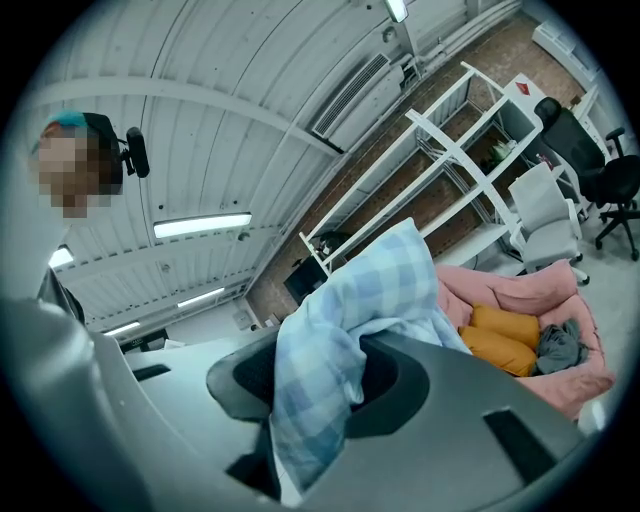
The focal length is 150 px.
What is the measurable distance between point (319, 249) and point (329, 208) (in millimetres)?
989

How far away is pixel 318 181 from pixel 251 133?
140.5cm

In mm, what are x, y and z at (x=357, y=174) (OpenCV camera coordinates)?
(595, -1306, 2287)

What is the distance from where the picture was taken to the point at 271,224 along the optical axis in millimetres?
3381

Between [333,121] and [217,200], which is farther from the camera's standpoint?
[217,200]

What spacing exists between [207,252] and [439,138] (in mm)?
4053

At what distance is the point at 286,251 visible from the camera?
3.697 metres

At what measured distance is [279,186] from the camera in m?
2.490

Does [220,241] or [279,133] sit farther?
[220,241]

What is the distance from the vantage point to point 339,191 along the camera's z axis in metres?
2.546

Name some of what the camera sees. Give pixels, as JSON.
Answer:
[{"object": "cloth", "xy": [340, 330]}]

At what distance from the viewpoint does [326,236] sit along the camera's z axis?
6.922ft

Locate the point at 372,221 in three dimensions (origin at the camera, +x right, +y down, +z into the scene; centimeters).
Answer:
(58.9, -37.3, 167.1)

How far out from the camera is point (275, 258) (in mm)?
4048

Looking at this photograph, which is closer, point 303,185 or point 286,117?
point 286,117

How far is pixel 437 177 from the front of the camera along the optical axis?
163.8 cm

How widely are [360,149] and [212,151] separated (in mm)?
2125

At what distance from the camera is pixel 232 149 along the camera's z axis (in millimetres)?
1418
